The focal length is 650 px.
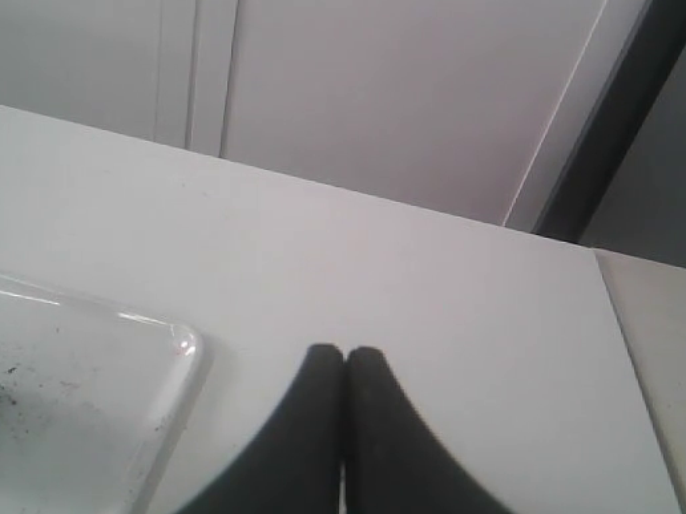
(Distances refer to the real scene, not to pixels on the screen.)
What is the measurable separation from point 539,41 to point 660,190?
1.017ft

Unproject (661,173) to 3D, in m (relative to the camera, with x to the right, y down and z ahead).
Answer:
(0.506, -0.134, 1.042)

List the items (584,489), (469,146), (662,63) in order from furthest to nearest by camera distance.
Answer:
(469,146), (662,63), (584,489)

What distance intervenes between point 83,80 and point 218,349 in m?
0.85

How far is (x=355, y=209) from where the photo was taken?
691 mm

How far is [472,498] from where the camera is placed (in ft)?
0.24

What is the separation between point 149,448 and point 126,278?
16.8cm

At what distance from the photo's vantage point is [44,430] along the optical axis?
42.4 centimetres

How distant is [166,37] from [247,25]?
144 mm

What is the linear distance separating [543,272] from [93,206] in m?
0.44

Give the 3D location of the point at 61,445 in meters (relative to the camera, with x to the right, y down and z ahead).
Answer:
(-0.175, 0.117, 0.418)

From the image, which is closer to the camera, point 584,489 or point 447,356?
point 584,489

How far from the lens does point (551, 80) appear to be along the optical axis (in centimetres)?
105.7

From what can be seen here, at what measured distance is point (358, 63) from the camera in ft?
3.57

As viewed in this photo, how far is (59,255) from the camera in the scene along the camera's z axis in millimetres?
549

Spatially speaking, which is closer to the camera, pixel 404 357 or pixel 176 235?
pixel 404 357

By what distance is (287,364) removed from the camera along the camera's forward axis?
1.668ft

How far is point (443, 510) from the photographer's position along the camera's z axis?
0.07 meters

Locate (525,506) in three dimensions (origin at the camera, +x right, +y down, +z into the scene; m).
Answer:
(0.124, 0.169, 0.456)

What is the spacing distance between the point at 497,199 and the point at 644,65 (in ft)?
1.10

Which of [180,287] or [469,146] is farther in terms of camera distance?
[469,146]

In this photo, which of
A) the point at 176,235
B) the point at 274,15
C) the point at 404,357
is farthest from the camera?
the point at 274,15

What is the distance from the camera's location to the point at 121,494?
1.316ft
